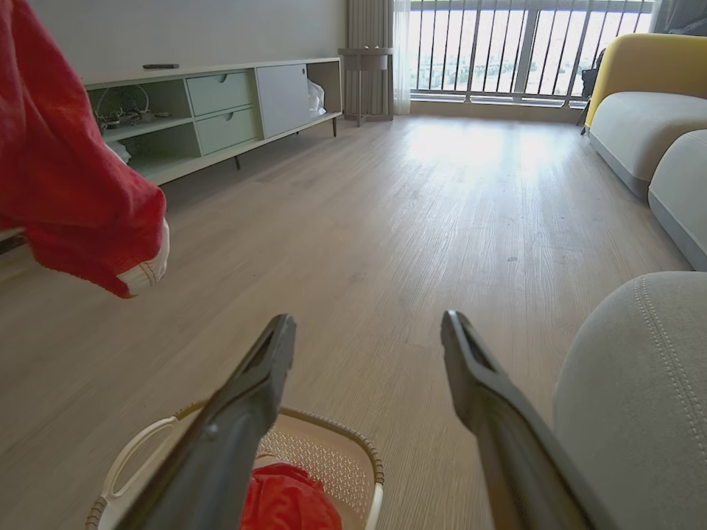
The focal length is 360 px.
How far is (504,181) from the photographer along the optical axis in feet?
5.467

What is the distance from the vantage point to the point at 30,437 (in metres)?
0.638

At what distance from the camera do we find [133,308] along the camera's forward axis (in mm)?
942

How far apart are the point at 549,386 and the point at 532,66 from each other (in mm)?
3183

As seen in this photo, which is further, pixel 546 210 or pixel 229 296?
pixel 546 210

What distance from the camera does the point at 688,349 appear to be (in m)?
0.305

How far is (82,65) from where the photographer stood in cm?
128.9

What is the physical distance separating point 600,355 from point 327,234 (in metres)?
0.960

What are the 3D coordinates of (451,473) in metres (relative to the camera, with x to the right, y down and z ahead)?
(0.151, 0.322, 0.553)

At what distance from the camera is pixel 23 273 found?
1.112 metres

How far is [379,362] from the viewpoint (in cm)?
75.2

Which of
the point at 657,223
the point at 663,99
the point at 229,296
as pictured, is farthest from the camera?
the point at 663,99

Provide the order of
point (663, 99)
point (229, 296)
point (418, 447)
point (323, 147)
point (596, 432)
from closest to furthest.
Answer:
1. point (596, 432)
2. point (418, 447)
3. point (229, 296)
4. point (663, 99)
5. point (323, 147)

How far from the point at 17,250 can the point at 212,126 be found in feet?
2.657

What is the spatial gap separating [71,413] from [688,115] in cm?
196.6

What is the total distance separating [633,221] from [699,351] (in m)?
1.216

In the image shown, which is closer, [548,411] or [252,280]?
[548,411]

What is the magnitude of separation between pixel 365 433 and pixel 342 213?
931 mm

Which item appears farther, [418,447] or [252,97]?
[252,97]

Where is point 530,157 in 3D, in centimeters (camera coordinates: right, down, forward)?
(99.4, -60.1, 200.1)

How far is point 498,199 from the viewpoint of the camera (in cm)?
147.6

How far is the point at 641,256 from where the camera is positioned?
1.068 meters

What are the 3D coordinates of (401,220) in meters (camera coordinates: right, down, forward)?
(0.179, -0.164, 1.342)
